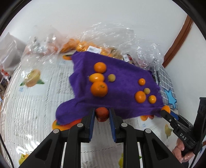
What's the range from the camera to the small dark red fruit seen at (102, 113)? ~11.1cm
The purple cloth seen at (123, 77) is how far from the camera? ~29.8cm
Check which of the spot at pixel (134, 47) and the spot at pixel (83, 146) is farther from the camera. the spot at pixel (134, 47)
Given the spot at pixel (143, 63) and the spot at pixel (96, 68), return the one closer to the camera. the spot at pixel (96, 68)
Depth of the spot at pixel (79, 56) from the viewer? ~24.9cm
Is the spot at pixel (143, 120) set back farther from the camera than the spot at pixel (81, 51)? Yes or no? no
